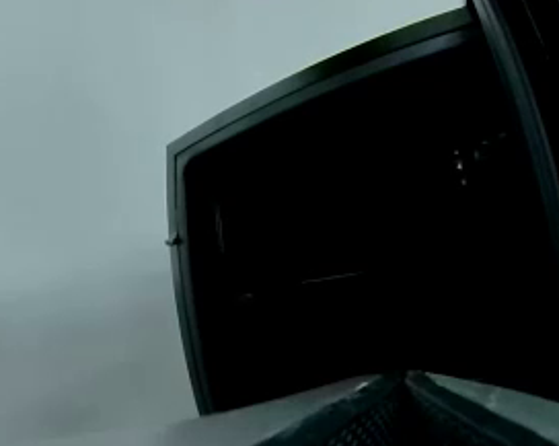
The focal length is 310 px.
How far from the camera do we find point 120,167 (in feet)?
2.282

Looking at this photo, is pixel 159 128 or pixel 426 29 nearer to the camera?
pixel 426 29

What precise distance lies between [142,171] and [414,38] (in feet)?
2.174

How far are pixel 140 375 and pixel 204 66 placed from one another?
2.239 feet

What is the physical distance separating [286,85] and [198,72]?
22.22 inches

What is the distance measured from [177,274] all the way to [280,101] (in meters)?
0.203

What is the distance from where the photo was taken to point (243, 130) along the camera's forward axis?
0.303 meters

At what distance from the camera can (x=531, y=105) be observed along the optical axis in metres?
0.114

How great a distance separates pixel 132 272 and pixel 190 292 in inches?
15.87

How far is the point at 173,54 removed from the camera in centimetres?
79.7

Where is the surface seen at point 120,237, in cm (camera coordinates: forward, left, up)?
(66.8, 33.2, -2.8)

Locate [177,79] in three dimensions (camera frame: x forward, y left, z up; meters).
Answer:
(0.775, 0.268, 0.348)

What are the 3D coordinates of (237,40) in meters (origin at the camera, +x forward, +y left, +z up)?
(0.700, 0.121, 0.418)

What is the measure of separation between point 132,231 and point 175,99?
31.9 centimetres

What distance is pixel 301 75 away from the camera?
0.267 metres

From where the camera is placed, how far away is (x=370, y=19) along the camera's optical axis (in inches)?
20.38

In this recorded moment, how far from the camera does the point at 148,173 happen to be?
733 millimetres

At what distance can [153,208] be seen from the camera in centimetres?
72.3

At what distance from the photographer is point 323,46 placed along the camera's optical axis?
562 millimetres
